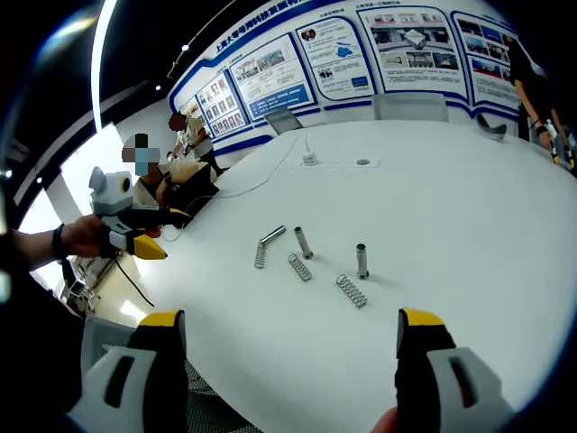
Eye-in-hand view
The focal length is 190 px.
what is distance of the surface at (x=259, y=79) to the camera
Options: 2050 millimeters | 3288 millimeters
2050 millimeters
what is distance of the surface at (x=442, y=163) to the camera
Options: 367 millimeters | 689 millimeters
367 millimeters
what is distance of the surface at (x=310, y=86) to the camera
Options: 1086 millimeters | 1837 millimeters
1837 millimeters
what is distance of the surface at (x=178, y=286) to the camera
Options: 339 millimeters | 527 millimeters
339 millimeters
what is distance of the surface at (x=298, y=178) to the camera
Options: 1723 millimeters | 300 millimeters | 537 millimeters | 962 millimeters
537 millimeters
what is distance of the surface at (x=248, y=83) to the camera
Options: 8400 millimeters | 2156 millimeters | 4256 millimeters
2156 millimeters
